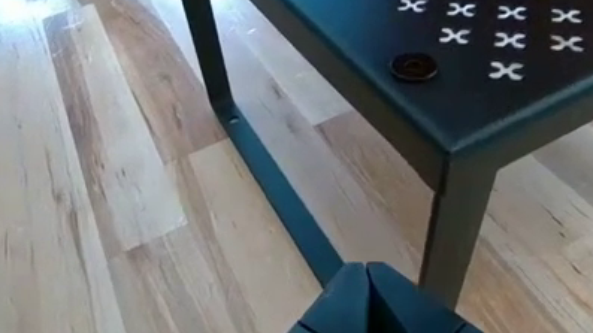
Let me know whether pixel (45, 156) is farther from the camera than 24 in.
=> No.
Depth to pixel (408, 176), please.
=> 25.4 cm.
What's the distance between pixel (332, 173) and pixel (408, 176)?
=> 4.1 cm.
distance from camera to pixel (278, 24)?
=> 13.6 cm.
